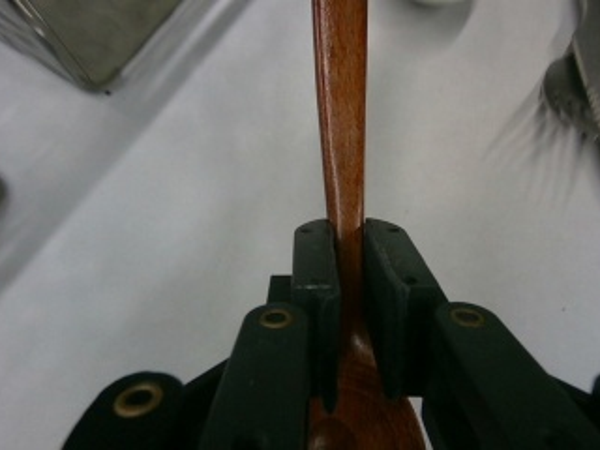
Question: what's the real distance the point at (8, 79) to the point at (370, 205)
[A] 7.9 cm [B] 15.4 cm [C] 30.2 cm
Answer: [B] 15.4 cm

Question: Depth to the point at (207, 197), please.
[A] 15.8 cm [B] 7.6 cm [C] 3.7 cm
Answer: [A] 15.8 cm

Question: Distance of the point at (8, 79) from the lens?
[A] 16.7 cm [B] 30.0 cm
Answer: [A] 16.7 cm

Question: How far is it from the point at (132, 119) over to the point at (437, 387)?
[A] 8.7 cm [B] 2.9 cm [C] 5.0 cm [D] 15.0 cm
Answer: [D] 15.0 cm

